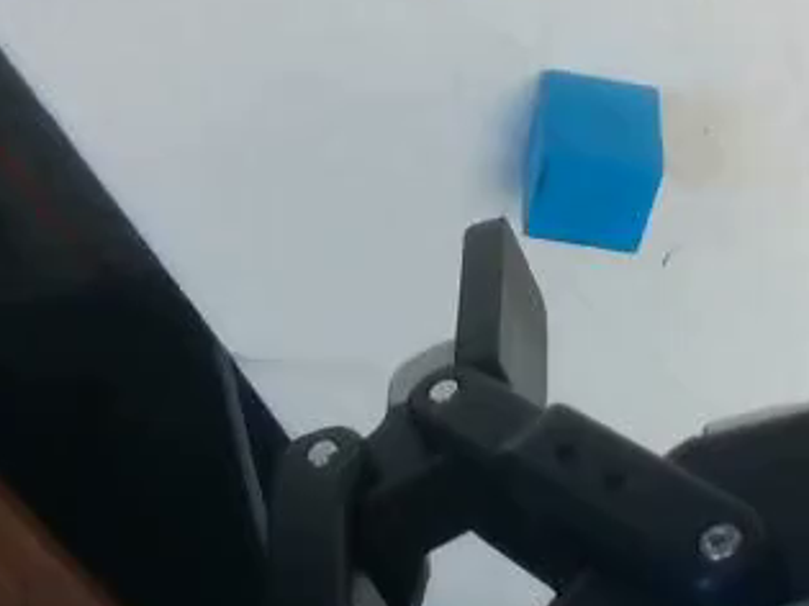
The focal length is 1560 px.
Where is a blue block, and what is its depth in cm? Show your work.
Pixel: (594, 160)
Endpoints: (580, 242), (608, 80)
Size in the image = sqrt((608 - 580)^2 + (242 - 80)^2) = 164 px
True size: about 6.7 cm
Depth = focal length * true size / size in the image = 1560 * 6.7 / 164 = 63.7 cm
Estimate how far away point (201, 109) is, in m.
0.656
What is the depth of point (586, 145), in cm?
61.2
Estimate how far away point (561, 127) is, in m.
0.615
